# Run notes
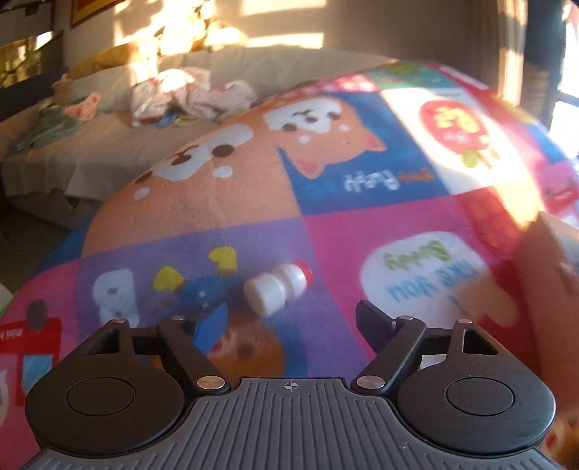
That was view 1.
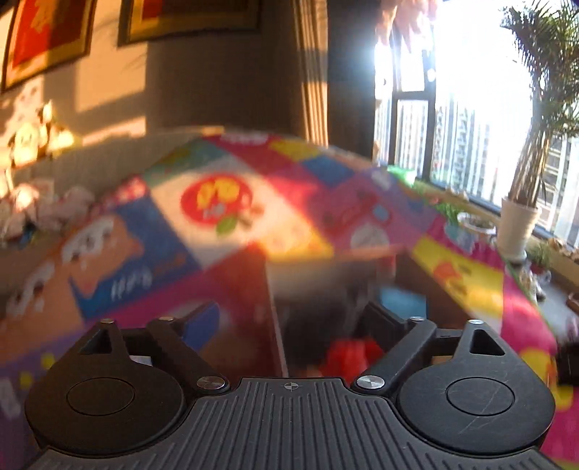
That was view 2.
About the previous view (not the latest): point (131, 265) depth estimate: 7.1in
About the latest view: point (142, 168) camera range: 38.7in
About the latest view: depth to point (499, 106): 66.9in
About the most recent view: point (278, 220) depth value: 18.2in
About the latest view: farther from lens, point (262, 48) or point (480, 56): point (480, 56)
